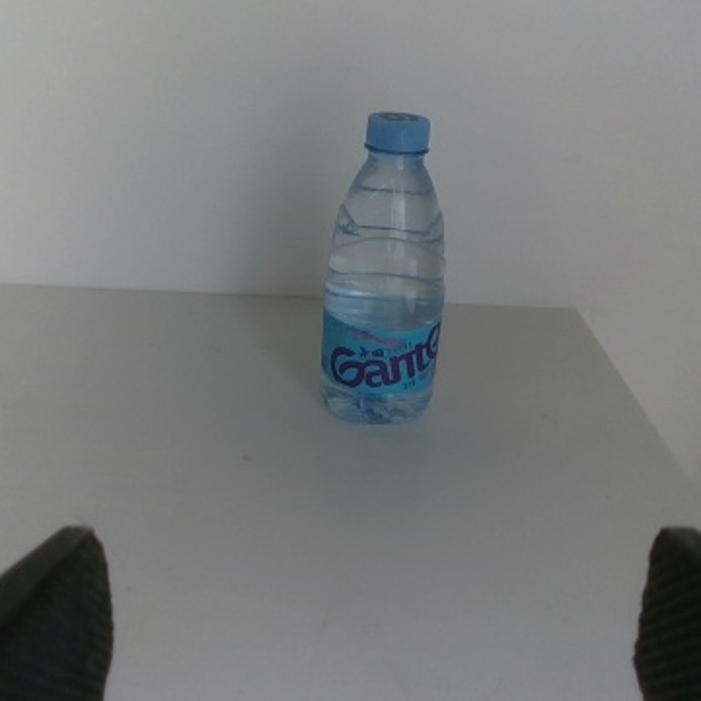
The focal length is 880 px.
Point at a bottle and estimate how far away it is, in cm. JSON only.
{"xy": [384, 273], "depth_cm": 47.2}
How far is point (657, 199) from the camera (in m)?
0.649
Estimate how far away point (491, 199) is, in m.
0.642
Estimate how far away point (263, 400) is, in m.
0.525
